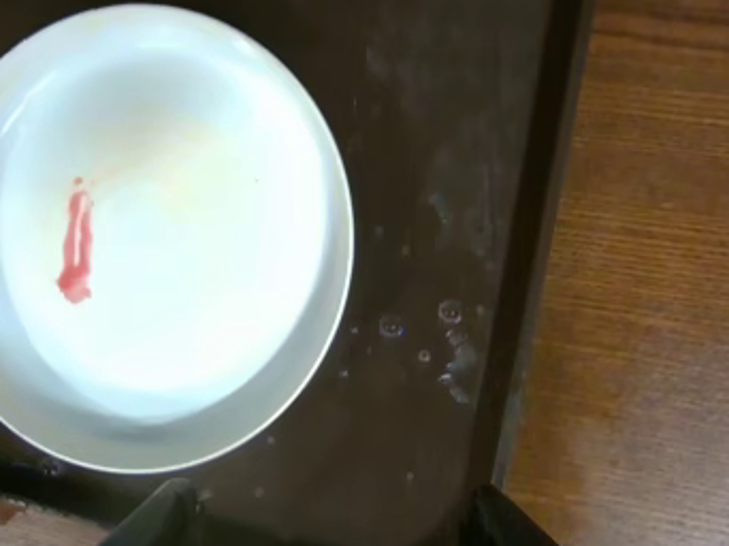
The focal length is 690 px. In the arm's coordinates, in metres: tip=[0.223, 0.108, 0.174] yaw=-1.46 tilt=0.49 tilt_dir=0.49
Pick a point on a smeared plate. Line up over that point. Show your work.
Smeared plate: at (184, 246)
Going straight down, the gripper lands at: (416, 363)
Gap right in the image ~ -0.098 m
Gap up in the image ~ 0.046 m
Image right, in the arm's axes = (cos(yaw), sin(yaw)) = (cos(-1.46), sin(-1.46)) = (0.111, -0.994)
Image up, in the arm's axes = (-sin(yaw), cos(yaw)) = (0.994, 0.111)
Move = gap right * image right + gap up * image up = -0.098 * (0.111, -0.994) + 0.046 * (0.994, 0.111) = (0.035, 0.103) m
New position = tip + move = (0.223, 0.108) + (0.035, 0.103) = (0.258, 0.211) m
Distance to move = sqrt(0.035**2 + 0.103**2) = 0.109 m
Already lined up (within 0.02 m)? 0.109 >= 0.02, so no
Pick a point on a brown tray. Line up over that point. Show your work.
Brown tray: at (504, 203)
Going straight down, the gripper lands at: (416, 363)
Gap right in the image ~ 0.033 m
Gap up in the image ~ 0.063 m
Image right, in the arm's axes = (cos(yaw), sin(yaw)) = (cos(-1.46), sin(-1.46)) = (0.111, -0.994)
Image up, in the arm's axes = (-sin(yaw), cos(yaw)) = (0.994, 0.111)
Move = gap right * image right + gap up * image up = 0.033 * (0.111, -0.994) + 0.063 * (0.994, 0.111) = (0.066, -0.026) m
New position = tip + move = (0.223, 0.108) + (0.066, -0.026) = (0.289, 0.082) m
Distance to move = sqrt(0.066**2 + (-0.026)**2) = 0.071 m
Already lined up (within 0.02 m)? 0.071 >= 0.02, so no
